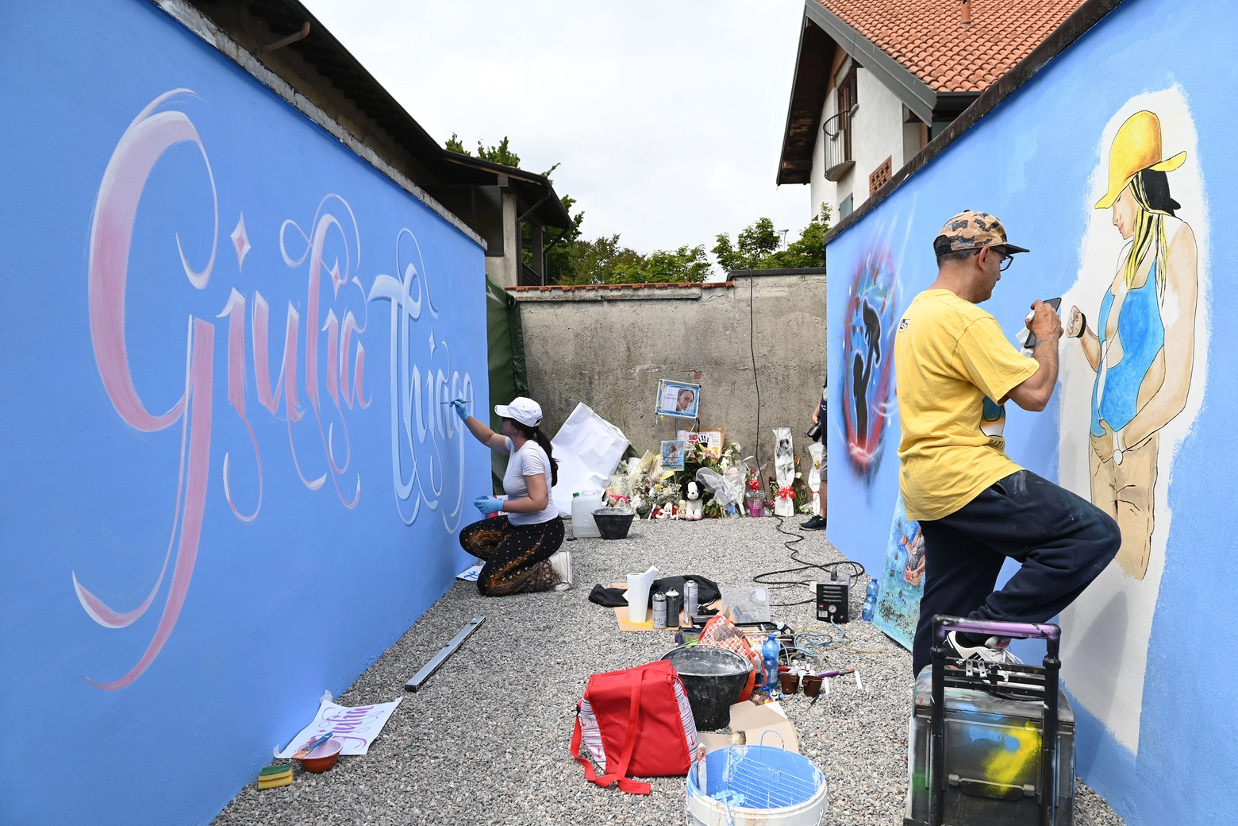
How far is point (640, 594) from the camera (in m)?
4.902
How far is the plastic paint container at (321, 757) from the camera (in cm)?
305.3
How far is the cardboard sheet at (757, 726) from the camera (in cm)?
335.9
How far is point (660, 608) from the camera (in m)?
4.879
